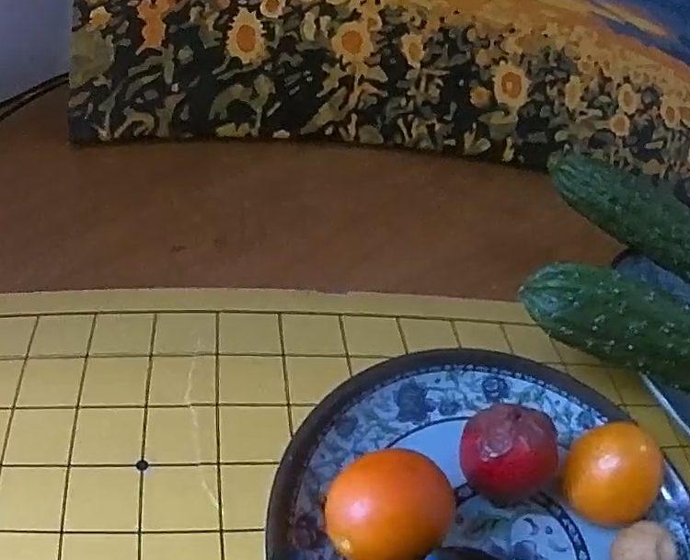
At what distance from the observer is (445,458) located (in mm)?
171

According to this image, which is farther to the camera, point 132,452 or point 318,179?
point 318,179

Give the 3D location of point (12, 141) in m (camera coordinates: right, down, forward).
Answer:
(-0.205, -0.099, 0.306)

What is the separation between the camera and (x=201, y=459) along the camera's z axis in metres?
0.160

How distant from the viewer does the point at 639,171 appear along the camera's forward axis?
1.324ft

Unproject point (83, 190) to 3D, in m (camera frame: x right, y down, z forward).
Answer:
(-0.134, -0.052, 0.270)

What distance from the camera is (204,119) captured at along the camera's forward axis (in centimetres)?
32.0

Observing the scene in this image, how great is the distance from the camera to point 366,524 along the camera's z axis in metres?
0.122

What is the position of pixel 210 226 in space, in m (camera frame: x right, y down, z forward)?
(-0.062, -0.026, 0.259)

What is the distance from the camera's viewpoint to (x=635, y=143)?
0.394 meters

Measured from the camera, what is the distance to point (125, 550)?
13.3cm

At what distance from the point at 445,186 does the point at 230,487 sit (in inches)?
9.20

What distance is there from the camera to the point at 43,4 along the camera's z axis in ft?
1.031

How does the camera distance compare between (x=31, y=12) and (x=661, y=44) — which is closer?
(x=31, y=12)

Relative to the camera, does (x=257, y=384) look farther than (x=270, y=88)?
No

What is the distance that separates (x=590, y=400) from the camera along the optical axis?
189mm

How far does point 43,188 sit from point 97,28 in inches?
3.90

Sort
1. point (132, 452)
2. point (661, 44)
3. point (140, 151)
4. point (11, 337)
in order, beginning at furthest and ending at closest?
point (661, 44) > point (140, 151) > point (11, 337) > point (132, 452)

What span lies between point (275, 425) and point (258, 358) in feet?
0.096

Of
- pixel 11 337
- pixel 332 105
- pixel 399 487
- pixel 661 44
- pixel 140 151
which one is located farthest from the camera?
pixel 661 44

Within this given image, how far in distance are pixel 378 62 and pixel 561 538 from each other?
11.14 inches

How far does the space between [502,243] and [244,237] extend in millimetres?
135

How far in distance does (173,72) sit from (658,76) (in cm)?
34.5
